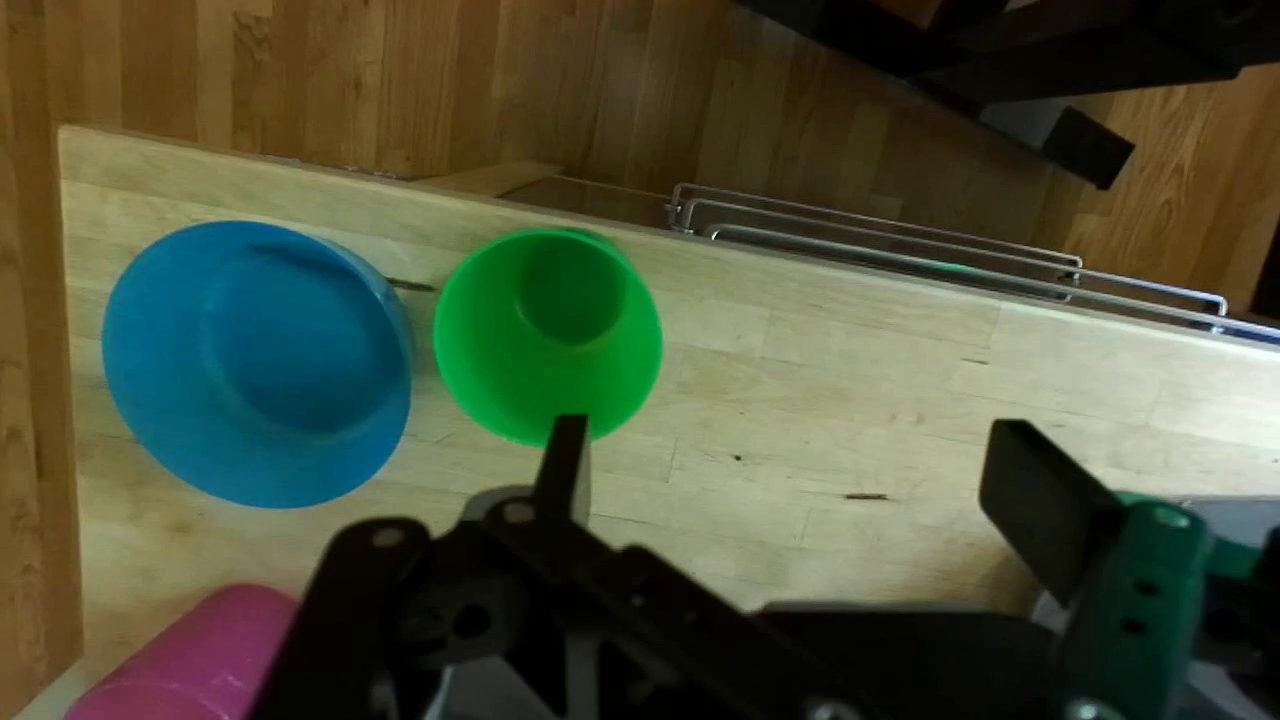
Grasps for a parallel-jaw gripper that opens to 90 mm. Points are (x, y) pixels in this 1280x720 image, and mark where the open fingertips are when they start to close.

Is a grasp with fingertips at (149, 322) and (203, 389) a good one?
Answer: No

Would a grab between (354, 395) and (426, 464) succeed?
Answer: Yes

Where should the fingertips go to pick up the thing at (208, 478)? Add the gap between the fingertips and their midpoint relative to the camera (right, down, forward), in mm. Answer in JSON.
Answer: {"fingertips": [[176, 211], [232, 285]], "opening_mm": 35, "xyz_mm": [-180, -46, 299]}

